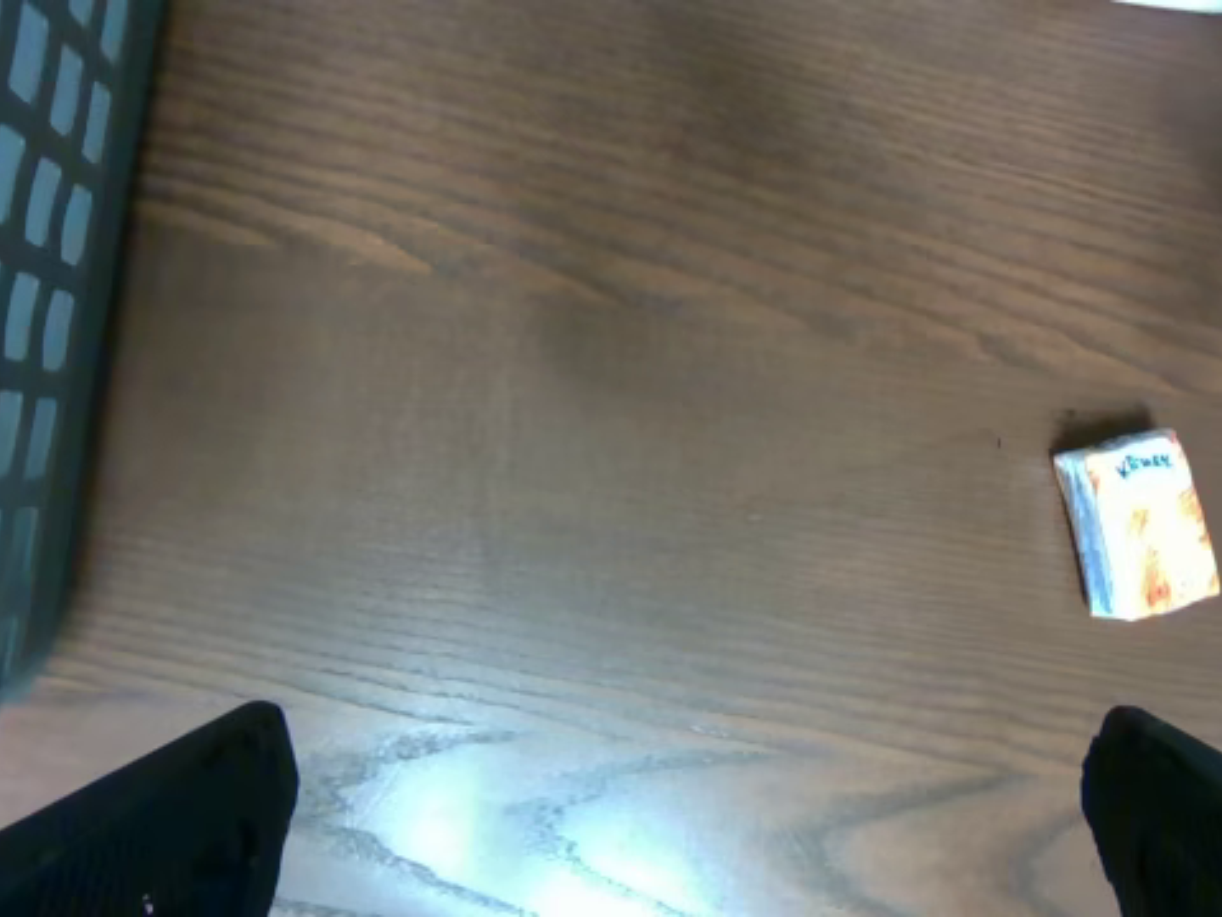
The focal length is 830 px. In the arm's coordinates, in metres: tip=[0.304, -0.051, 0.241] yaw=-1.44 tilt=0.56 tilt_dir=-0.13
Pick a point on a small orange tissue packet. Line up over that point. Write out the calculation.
Small orange tissue packet: pixel (1126, 475)
Spot straight below the gripper: (588, 591)
Offset right in the picture ~ 0.220 m
Offset up in the picture ~ 0.051 m
Picture right, in the arm's axes = (cos(yaw), sin(yaw)) = (cos(-1.44), sin(-1.44)) = (0.130, -0.991)
Picture up, in the arm's axes = (-sin(yaw), cos(yaw)) = (0.991, 0.130)
Move = offset right * picture right + offset up * picture up = 0.220 * (0.130, -0.991) + 0.051 * (0.991, 0.130) = (0.079, -0.211) m
Goal = tip + move = (0.304, -0.051) + (0.079, -0.211) = (0.383, -0.262) m
Length of the move = sqrt(0.079**2 + (-0.211)**2) = 0.225 m
Lined up before the move (within 0.02 m)? 0.225 >= 0.02, so no
